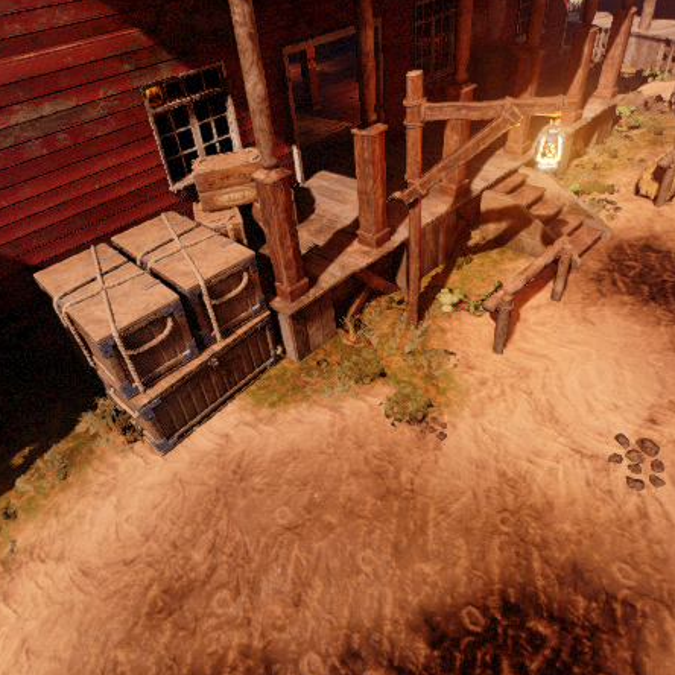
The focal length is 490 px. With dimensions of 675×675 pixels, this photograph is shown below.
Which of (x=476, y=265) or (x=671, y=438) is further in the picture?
(x=476, y=265)

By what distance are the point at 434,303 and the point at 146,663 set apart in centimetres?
568

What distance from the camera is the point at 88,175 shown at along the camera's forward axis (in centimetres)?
641

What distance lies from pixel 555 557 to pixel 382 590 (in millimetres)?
1602

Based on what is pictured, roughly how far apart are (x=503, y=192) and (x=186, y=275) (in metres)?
5.74

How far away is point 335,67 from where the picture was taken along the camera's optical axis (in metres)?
16.5

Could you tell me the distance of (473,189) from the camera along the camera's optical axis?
8.30 m

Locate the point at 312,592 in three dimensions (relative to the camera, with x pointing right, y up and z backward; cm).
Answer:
(-25, -232, -451)

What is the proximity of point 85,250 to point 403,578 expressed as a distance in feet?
19.5

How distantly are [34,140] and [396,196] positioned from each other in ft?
17.8

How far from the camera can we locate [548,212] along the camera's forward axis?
27.9 ft

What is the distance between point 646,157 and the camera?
10881 mm

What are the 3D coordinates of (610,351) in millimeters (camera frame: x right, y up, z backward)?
(3465, -173, -6537)

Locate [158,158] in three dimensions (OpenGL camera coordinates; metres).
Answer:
(-2.69, 2.68, -7.03)

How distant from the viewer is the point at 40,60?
5.48 meters

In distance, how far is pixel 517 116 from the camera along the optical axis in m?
4.96

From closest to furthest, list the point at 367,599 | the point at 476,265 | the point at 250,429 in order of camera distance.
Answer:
1. the point at 367,599
2. the point at 250,429
3. the point at 476,265

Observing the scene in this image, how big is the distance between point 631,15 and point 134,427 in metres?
12.0

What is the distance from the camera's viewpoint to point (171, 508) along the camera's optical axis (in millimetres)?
5247

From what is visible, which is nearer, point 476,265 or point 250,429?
point 250,429

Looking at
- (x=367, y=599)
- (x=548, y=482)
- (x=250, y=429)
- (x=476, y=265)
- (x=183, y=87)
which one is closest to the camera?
(x=367, y=599)

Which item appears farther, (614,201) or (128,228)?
(614,201)

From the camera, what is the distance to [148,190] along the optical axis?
712cm
